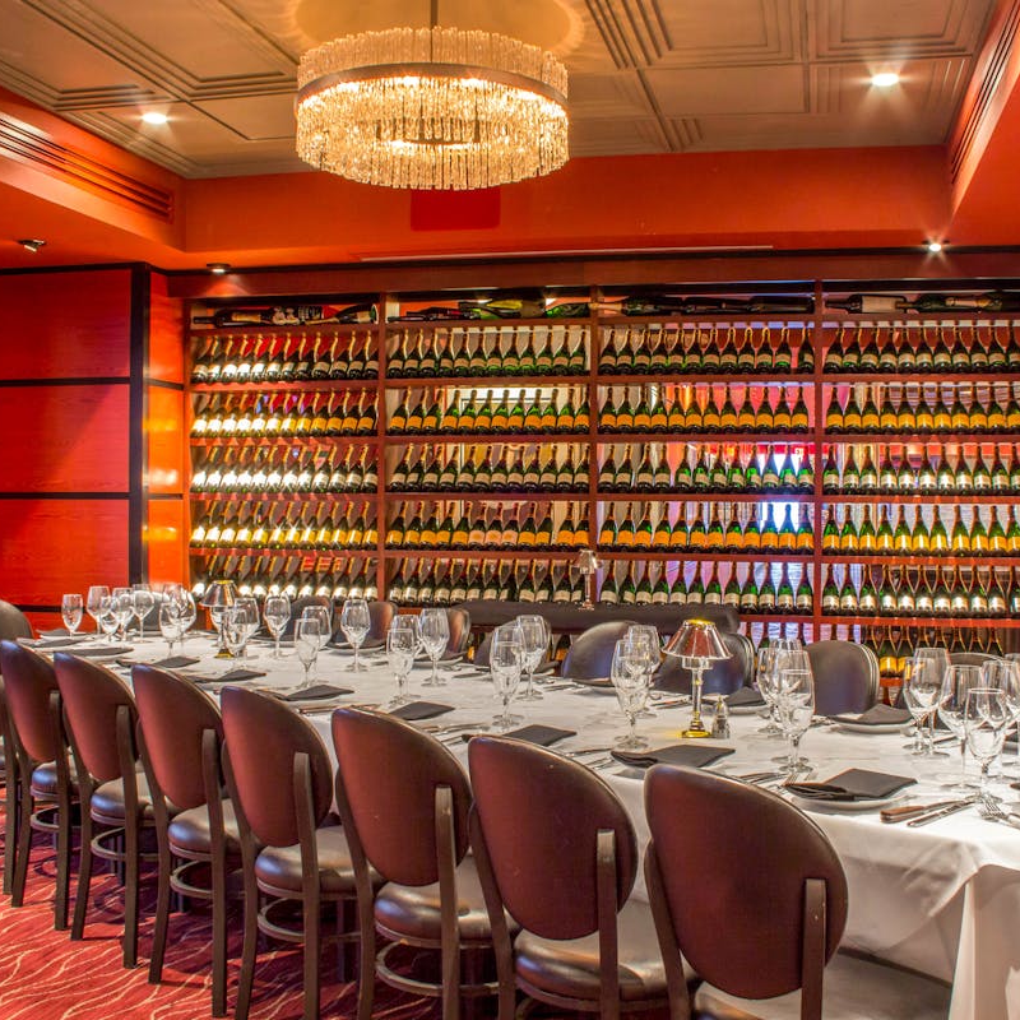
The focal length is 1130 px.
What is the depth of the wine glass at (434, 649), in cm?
347.7
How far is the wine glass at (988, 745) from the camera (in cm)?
222.1
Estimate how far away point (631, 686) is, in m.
2.734
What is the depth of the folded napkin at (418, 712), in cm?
307.8
